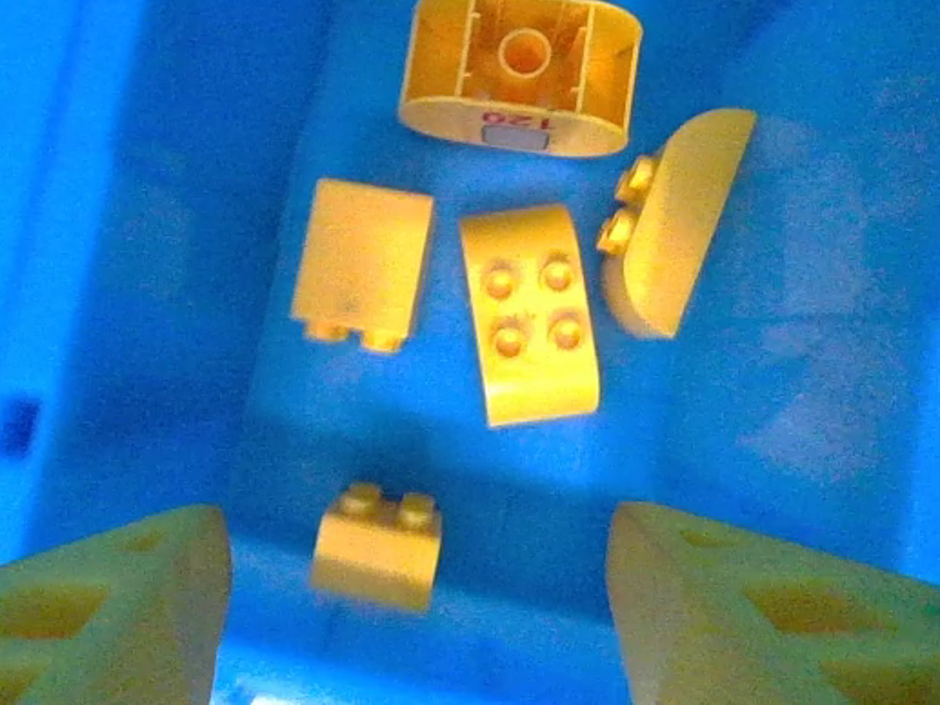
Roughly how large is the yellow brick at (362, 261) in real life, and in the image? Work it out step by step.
True size ≈ 3.9 cm
Endpoints: (349, 333), (376, 188)
Apparent size = √((376 − 349)² + (333 − 188)²) = 147 px
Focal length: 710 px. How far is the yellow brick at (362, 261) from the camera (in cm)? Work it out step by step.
Depth = focal length × true size / apparent size = 710 × 3.9 / 147 = 18.8 cm
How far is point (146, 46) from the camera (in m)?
0.121
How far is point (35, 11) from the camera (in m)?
0.118
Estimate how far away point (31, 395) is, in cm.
11.3
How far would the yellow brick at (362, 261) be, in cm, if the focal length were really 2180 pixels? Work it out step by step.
Depth = focal length × true size / apparent size = 2180 × 3.9 / 147 = 57.8 cm
